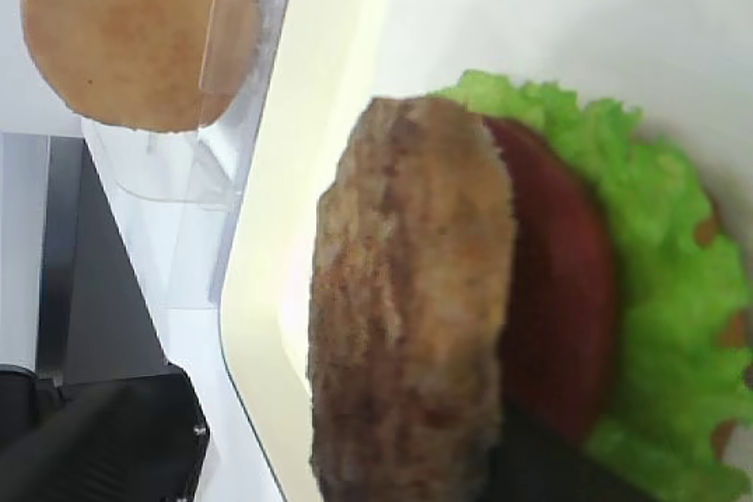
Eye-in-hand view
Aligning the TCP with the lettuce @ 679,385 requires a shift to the right.
